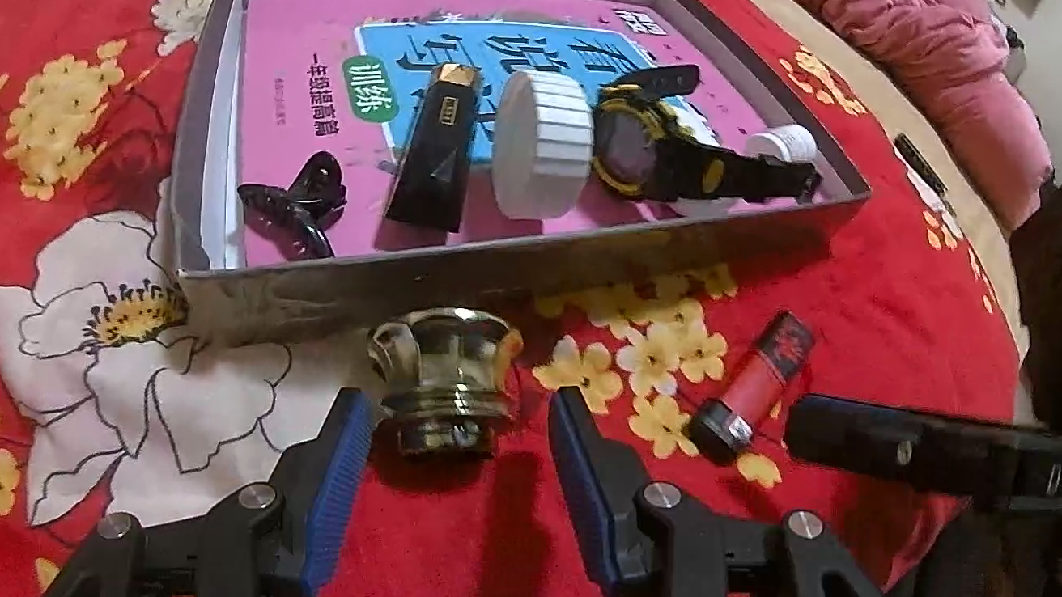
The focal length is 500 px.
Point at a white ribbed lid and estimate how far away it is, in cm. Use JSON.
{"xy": [545, 143], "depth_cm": 13.6}
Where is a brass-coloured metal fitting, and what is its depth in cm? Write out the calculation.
Pixel: (444, 382)
Edges: (443, 457), (446, 308)
Span in pixels = √((446 - 443)² + (457 - 308)²) = 149 px
Physical span ≈ 3.7 cm
Distance = focal length × physical span / span in pixels = 500 × 3.7 / 149 = 12.4 cm
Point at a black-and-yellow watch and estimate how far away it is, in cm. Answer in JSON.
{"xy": [663, 147], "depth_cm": 15.9}
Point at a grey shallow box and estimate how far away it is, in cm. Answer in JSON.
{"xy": [339, 292], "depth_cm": 12.6}
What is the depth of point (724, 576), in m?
0.055
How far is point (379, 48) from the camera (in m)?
0.222
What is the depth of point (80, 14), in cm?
20.7
